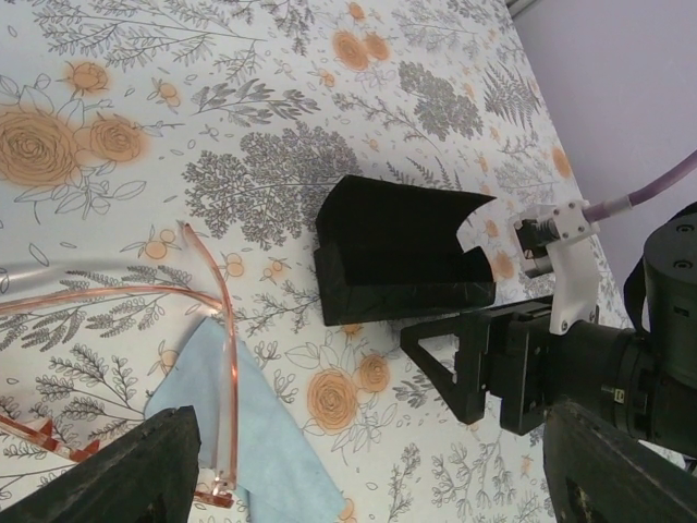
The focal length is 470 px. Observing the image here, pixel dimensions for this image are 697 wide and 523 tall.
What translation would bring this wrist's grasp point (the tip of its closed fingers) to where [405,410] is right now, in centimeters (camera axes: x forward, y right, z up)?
(24.6, 3.7, -7.4)

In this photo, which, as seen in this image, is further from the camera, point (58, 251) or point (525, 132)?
point (525, 132)

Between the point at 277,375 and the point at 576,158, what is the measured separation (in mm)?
600

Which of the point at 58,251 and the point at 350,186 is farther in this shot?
the point at 350,186

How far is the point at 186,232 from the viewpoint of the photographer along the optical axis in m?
0.278

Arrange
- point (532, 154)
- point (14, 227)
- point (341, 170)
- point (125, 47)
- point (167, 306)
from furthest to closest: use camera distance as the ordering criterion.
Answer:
point (532, 154) > point (341, 170) > point (125, 47) > point (167, 306) > point (14, 227)

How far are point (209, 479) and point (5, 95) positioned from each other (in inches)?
8.78

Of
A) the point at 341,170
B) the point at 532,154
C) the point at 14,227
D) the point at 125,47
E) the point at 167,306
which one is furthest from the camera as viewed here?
the point at 532,154

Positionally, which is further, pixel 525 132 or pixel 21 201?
pixel 525 132

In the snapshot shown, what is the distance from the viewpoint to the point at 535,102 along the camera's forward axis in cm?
64.8

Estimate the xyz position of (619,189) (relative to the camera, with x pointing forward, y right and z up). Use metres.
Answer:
(0.654, 0.384, 0.103)

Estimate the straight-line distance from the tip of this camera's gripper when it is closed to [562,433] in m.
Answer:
0.036

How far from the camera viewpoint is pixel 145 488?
2.96 inches

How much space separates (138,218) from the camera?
26.5cm

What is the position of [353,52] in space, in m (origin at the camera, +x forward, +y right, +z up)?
(0.430, 0.005, 0.191)

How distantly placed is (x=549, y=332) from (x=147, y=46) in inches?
11.96

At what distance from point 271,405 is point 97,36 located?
243mm

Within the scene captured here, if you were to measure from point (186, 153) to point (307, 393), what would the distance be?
168 mm

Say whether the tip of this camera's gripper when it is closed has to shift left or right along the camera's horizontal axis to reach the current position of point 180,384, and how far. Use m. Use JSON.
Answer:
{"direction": "left", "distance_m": 0.094}

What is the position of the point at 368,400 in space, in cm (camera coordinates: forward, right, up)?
(32.4, 1.4, -9.5)

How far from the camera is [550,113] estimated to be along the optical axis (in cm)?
71.3

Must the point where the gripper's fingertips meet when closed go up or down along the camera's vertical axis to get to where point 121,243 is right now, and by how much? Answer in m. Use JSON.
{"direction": "up", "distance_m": 0.044}

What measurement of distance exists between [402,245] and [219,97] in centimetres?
17.2

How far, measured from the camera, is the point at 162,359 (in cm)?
25.0

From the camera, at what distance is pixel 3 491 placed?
0.646 feet

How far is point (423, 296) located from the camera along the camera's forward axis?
0.345 meters

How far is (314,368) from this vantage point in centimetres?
30.5
